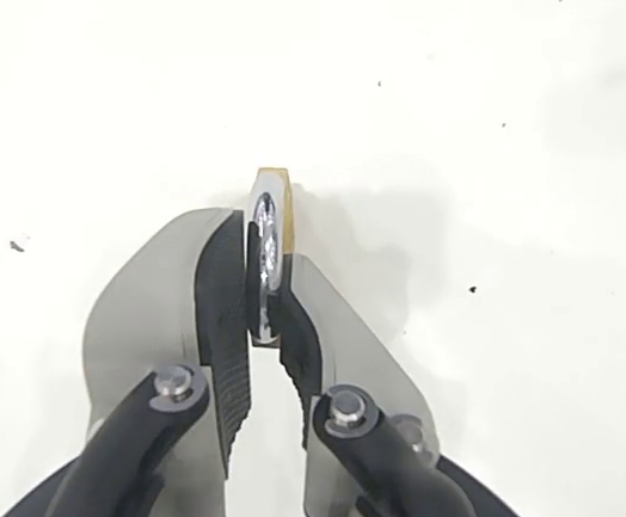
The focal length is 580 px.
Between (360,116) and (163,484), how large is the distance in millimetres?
129

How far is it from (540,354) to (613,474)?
1.84 inches

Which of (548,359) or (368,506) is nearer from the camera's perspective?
(368,506)

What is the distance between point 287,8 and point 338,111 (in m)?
0.04

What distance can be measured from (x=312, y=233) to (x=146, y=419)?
0.11 metres

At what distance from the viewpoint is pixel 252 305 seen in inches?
4.59

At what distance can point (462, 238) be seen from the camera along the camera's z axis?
179 millimetres

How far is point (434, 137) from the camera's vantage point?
177 millimetres

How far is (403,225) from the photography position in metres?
0.18

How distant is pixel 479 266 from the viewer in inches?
7.08

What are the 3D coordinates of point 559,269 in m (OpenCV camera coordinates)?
(0.076, 0.003, 0.180)

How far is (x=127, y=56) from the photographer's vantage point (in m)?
0.18

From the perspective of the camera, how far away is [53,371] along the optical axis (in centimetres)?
18.4

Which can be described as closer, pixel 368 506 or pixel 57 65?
pixel 368 506

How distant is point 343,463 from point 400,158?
0.384 feet

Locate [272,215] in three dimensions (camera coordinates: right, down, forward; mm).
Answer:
(-8, -9, 120)

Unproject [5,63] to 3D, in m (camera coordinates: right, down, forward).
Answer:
(-0.099, -0.063, 0.177)

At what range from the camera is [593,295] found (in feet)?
0.59

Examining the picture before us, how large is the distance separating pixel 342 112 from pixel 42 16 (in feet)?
0.33

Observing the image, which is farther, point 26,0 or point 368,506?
point 26,0

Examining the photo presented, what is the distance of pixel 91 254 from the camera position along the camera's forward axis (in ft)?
0.59
